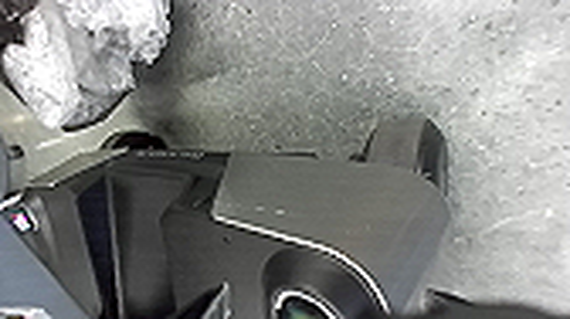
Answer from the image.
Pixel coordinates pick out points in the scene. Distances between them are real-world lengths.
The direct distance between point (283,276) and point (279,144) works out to 32 cm.
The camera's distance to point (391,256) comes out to 20 cm.
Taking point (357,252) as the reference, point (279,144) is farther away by 33 cm.
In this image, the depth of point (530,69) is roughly 32 cm.
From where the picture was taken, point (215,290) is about 11 cm away.
